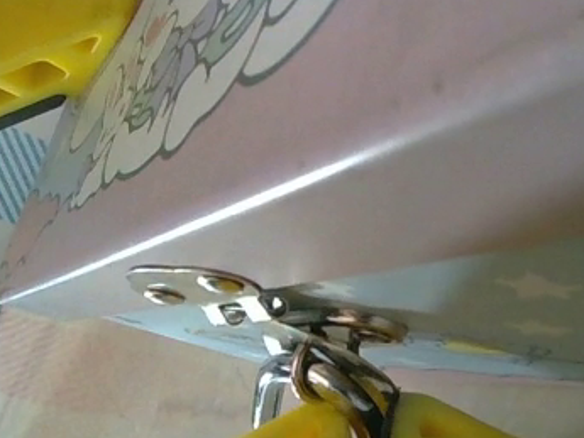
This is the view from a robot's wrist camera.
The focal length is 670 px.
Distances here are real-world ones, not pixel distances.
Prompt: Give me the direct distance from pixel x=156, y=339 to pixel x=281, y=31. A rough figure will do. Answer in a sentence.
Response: The estimated distance from pixel x=281, y=31 to pixel x=156, y=339 is 9 inches.

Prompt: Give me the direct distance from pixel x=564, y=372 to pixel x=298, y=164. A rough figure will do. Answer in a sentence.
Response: The estimated distance from pixel x=298, y=164 to pixel x=564, y=372 is 3 inches.

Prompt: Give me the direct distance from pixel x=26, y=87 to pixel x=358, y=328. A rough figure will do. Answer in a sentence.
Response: The estimated distance from pixel x=358, y=328 to pixel x=26, y=87 is 4 inches.

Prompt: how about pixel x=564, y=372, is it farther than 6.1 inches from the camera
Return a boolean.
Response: False

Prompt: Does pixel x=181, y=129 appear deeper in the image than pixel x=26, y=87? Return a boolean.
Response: False

